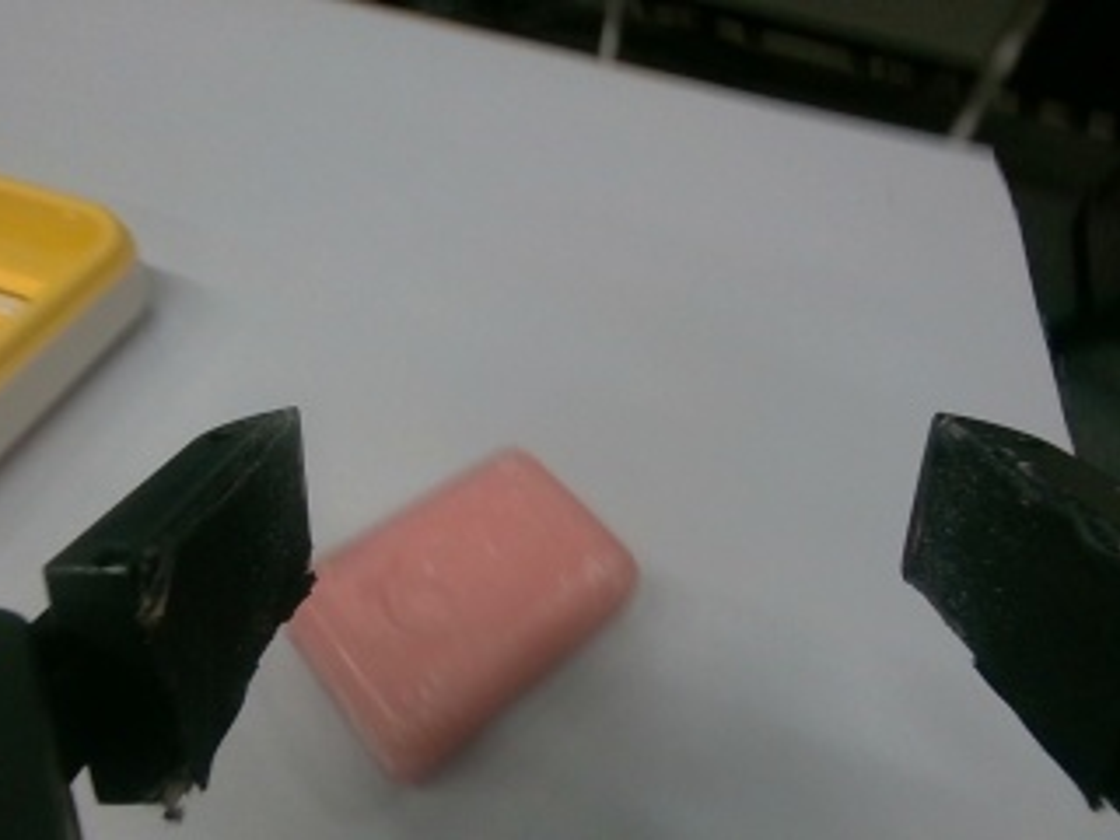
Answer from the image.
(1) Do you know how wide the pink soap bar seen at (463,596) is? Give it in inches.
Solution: Around 2.0 inches.
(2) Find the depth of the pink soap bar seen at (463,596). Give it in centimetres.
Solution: Around 17.7 centimetres.
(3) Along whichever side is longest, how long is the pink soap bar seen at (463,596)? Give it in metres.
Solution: Around 0.075 metres.
